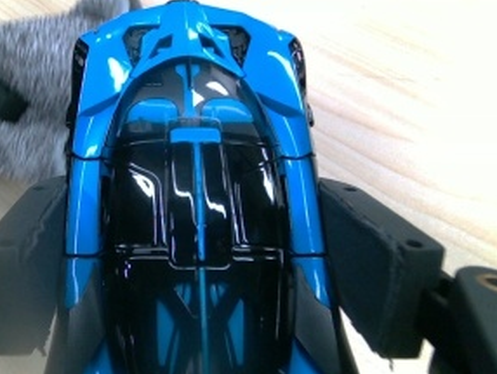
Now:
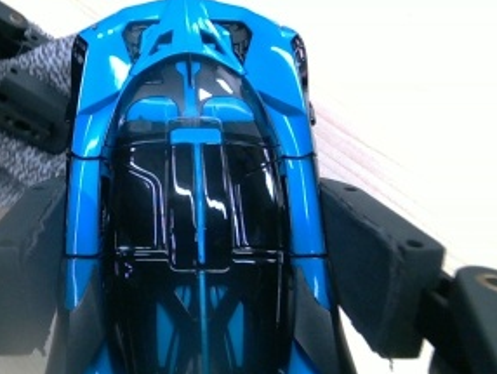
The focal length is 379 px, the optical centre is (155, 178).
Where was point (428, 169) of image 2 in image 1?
[381, 151]
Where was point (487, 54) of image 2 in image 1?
[436, 40]
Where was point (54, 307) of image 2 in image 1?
on the gripper
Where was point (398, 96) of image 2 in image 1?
[353, 83]
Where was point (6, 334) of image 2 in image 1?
on the gripper
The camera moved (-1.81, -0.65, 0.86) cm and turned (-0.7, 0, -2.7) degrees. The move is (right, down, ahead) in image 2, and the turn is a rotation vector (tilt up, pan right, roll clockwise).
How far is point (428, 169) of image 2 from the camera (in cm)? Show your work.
Match in image 1: (381, 151)
Lens distortion: small
Without the rotation = (381, 151) rotated by (0.7, 0, 2.7) degrees = (382, 157)
Parallax in x = 382 - 428 = -46 px
Pixels from centre = 382 - 155 = 227 px
Depth = (focal length * move right - pixels from centre * move ahead) / parallax = (379 * (-1.81) - 227 * 0.86) / (-46) = (-685.99 - 195.22) / (-46) = -881.21 / (-46) = 19.2 cm
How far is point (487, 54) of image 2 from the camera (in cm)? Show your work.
Match in image 1: (436, 40)
Lens distortion: small
Without the rotation = (436, 40) rotated by (0.7, 0, 2.7) degrees = (444, 48)
Parallax in x = 444 - 487 = -43 px
Pixels from centre = 444 - 155 = 289 px
Depth = (focal length * move right - pixels from centre * move ahead) / parallax = (379 * (-1.81) - 289 * 0.86) / (-43) = (-685.99 - 248.54) / (-43) = -934.53 / (-43) = 21.7 cm
